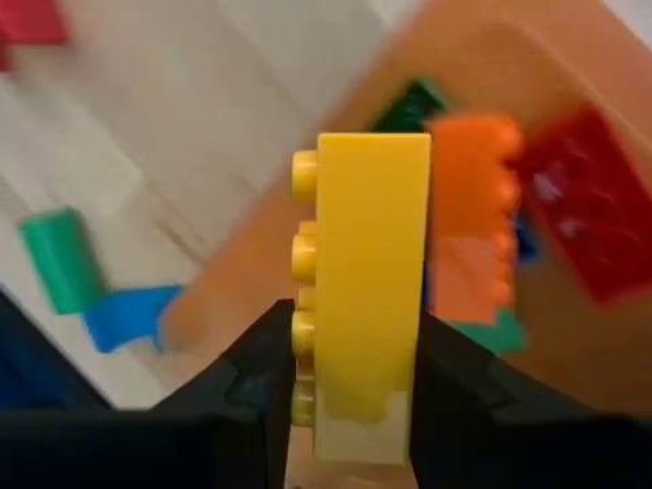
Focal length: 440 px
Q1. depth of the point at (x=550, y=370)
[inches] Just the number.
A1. 7.6

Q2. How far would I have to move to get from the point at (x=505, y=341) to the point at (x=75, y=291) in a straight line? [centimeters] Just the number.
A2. 24.0

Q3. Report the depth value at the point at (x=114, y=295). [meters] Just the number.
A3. 0.276

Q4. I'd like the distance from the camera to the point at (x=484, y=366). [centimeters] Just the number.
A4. 7.0

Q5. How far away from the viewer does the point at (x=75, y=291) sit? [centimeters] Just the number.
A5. 26.1

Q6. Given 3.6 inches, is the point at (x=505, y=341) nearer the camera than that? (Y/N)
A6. N.

